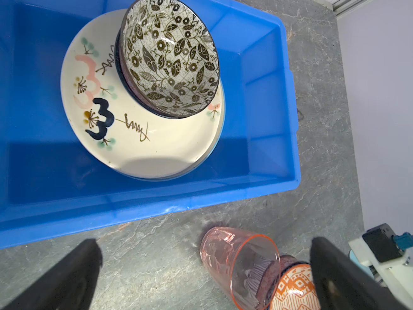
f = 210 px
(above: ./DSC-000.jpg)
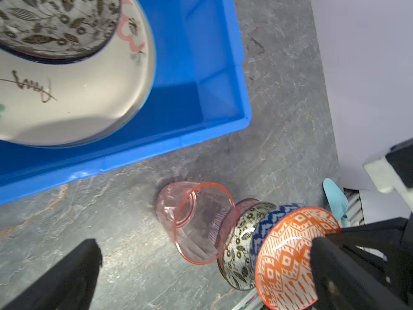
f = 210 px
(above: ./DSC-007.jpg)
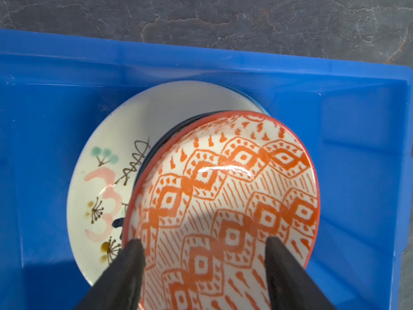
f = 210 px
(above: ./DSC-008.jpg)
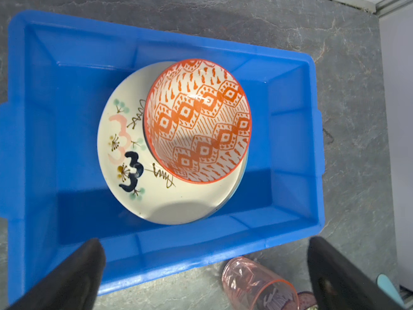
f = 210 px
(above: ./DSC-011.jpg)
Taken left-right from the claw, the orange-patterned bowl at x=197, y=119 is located 1 millimetre to the left.
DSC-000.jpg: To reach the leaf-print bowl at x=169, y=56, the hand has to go left.
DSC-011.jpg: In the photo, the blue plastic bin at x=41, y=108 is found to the left of the gripper.
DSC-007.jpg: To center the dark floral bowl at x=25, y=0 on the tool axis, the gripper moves 153 millimetres to the left and 100 millimetres up.
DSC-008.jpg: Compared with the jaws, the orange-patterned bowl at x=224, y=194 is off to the right.
